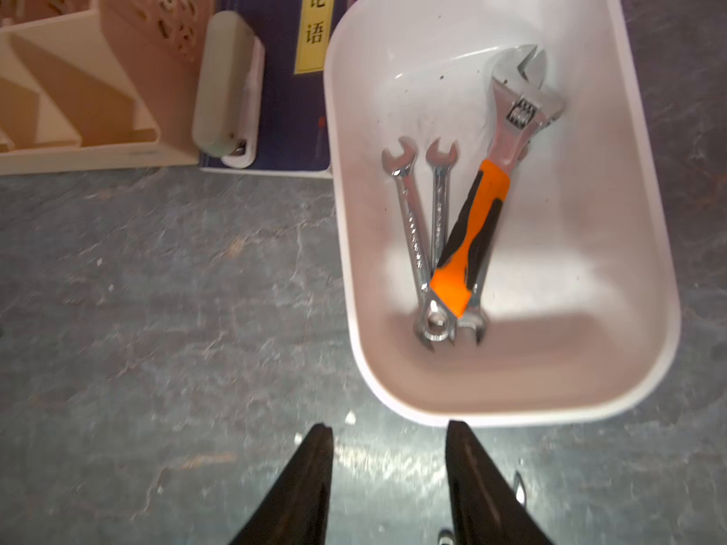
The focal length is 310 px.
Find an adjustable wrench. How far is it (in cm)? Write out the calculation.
Pixel: (531, 106)
Edge pixels: (451, 340), (540, 50)
Span in the image = √((540 − 451)² + (340 − 50)²) = 303 px
True span ≈ 20.2 cm
Depth = focal length × true span ÷ span in the image = 310 × 20.2 ÷ 303 = 20.7 cm
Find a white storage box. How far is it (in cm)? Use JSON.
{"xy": [579, 301], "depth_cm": 20.9}
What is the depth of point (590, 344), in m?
0.192
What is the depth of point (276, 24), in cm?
26.7
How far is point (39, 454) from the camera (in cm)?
30.9
